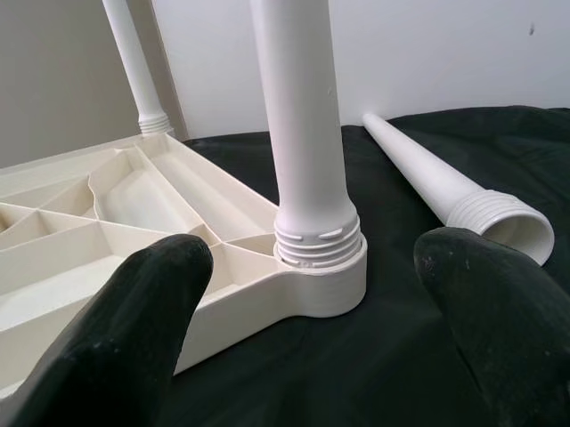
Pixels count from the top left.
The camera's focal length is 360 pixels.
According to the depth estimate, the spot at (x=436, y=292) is 9.1 cm from the camera.
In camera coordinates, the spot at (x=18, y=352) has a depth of 16.8 cm.
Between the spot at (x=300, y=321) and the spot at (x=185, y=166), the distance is 29.9 cm.
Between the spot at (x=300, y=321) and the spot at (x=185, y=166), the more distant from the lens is the spot at (x=185, y=166).
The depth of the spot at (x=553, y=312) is 6.1 cm.
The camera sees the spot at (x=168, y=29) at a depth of 57.3 cm.
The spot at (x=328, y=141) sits 17.9 cm from the camera.
